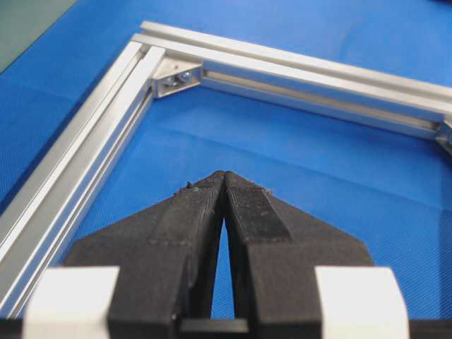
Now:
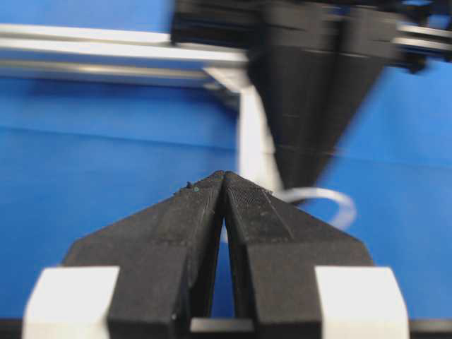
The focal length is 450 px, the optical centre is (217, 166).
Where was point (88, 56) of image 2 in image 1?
[323, 88]
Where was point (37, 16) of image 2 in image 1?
[256, 33]
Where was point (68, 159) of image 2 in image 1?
[293, 193]
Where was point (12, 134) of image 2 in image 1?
[237, 155]
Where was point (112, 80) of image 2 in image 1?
[337, 115]
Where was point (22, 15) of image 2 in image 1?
[241, 30]
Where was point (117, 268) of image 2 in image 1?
on the gripper
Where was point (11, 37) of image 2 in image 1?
[246, 55]
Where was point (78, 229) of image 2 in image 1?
hidden
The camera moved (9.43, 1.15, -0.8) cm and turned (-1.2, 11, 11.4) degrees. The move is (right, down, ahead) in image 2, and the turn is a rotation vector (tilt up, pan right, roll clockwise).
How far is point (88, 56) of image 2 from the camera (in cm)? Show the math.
Match in image 1: (323, 88)
Lens distortion: small
Corrected for the turn = (323, 88) rotated by (1.2, -11, -11.4) degrees = (218, 70)
Disparity in x = 218 - 88 = 130 px
Pixels from centre = 218 - 217 = 1 px
Depth = (focal length · move right - pixels from centre · move ahead) / disparity = (450 · 9.43 - 1 · (-0.8)) / 130 = (4243.5 - (-0.8)) / 130 = 4244.3 / 130 = 32.6 cm
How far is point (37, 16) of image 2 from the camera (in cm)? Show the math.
Match in image 1: (256, 33)
Lens distortion: small
Corrected for the turn = (256, 33) rotated by (1.2, -11, -11.4) degrees = (141, 25)
Disparity in x = 141 - 37 = 104 px
Pixels from centre = 141 - 217 = -76 px
Depth = (focal length · move right - pixels from centre · move ahead) / disparity = (450 · 9.43 - (-76) · (-0.8)) / 104 = (4243.5 - 60.8) / 104 = 4182.7 / 104 = 40.2 cm
